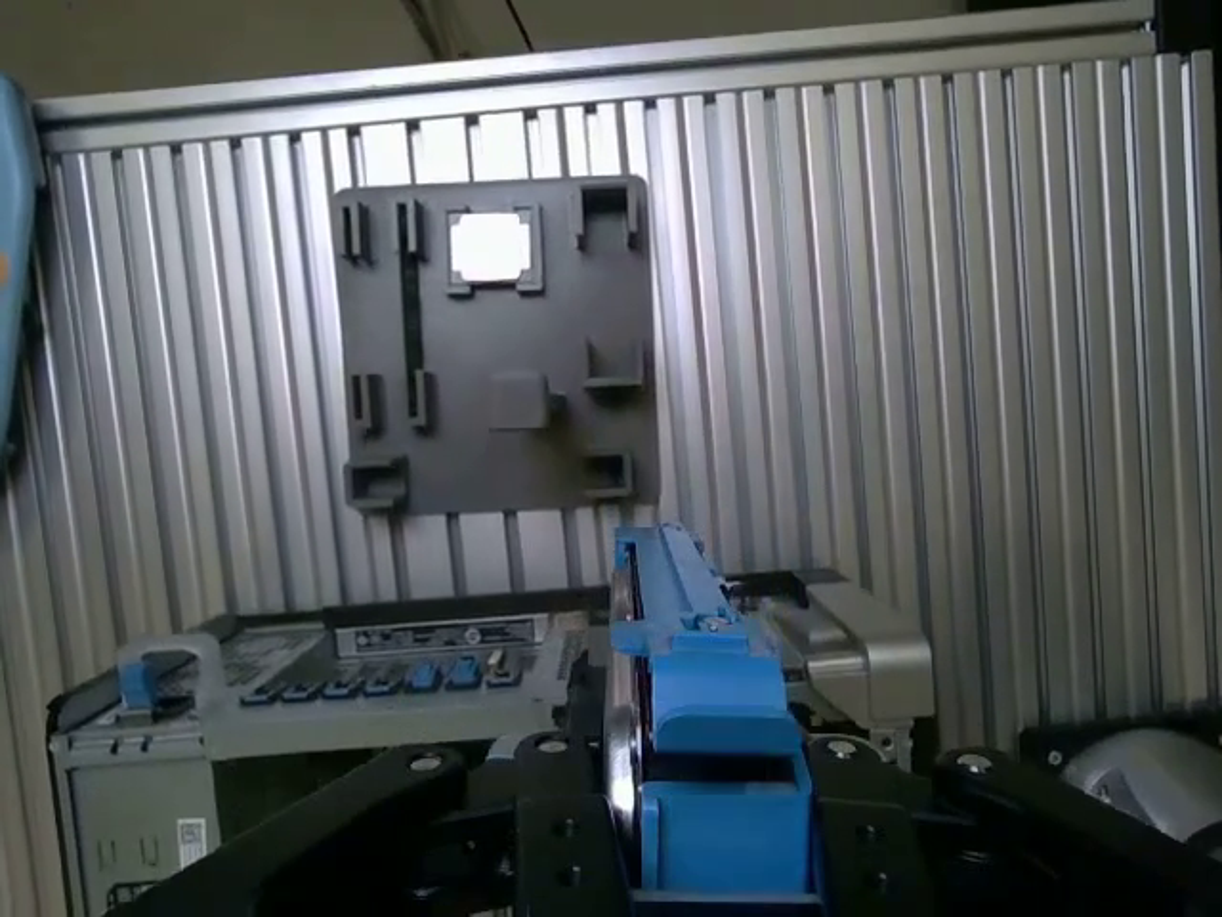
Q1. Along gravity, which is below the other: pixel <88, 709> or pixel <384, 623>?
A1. pixel <384, 623>

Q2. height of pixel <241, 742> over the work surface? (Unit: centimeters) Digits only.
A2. 17.0

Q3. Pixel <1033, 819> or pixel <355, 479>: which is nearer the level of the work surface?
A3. pixel <355, 479>

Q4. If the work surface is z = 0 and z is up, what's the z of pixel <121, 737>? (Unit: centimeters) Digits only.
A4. 16.9

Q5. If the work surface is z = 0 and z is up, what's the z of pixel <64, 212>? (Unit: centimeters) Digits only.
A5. 0.0

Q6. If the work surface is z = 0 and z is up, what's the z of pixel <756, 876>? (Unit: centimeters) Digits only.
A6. 41.9

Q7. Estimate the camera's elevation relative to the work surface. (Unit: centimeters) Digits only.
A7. 50.7

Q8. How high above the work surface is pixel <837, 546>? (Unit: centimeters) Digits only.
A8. 0.0

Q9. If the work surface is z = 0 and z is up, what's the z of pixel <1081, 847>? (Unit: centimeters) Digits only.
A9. 42.4

